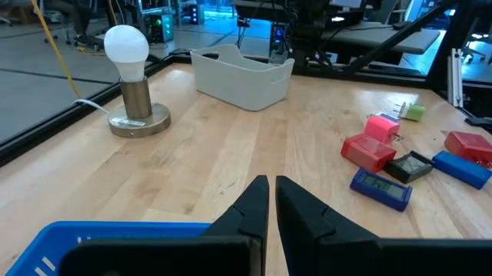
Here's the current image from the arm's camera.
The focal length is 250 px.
Operator: From the gripper's point of view, is the basket at (244, 81) at most 4cm off center from its aim line? Return a boolean.
Robot: true
Operator: Imagine someone sliding the basket at (244, 81) over to the dark blue block at (463, 169). Right or left, in the image?
Robot: right
Operator: to avoid bumping into the bulb stand at (139, 119), should the gripper go left or right?
Robot: right
Operator: In image coordinates, must the basket at (244, 81) move up or down to reach the dark blue block at (463, 169)?
Robot: down
Operator: Considering only the image's vertical axis, to reach the bulb stand at (139, 119), which way does the dark blue block at (463, 169) need to move?
Robot: up
